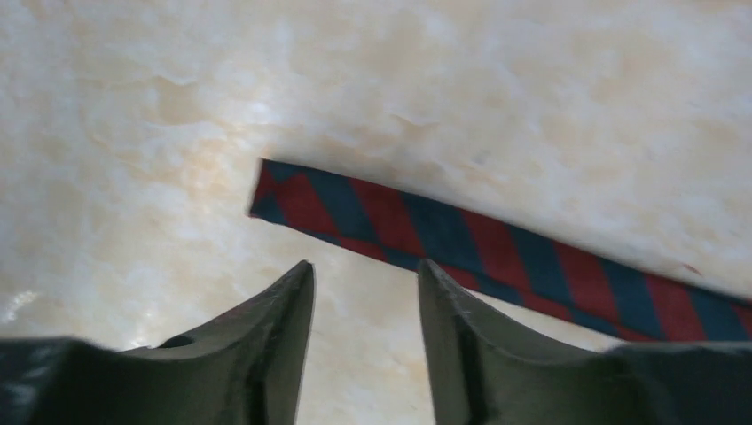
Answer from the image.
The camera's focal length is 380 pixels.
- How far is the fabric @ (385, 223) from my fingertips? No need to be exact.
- 8 centimetres
